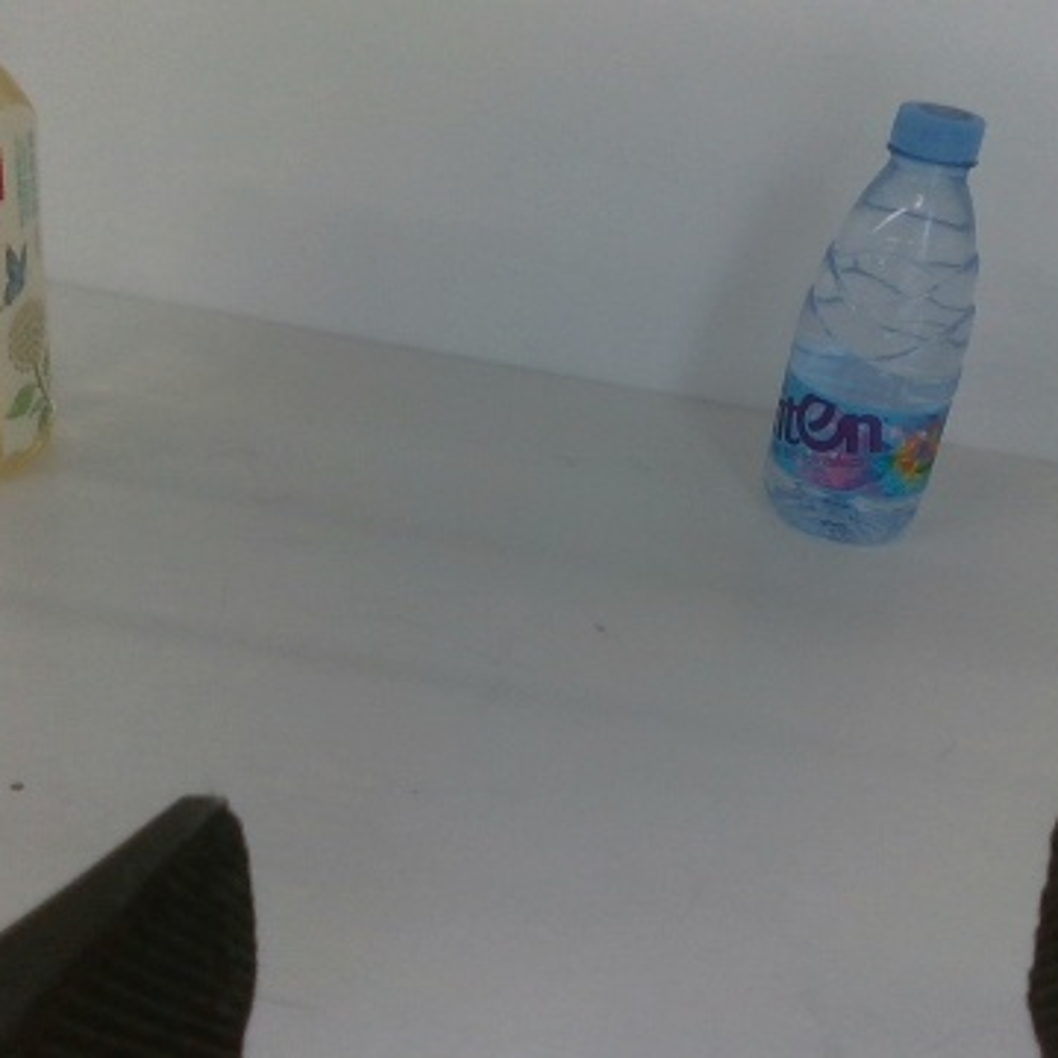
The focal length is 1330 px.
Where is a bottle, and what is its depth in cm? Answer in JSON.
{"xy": [883, 333], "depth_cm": 49.8}
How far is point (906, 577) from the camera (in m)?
0.527
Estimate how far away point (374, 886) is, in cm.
34.0
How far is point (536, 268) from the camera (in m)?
0.633
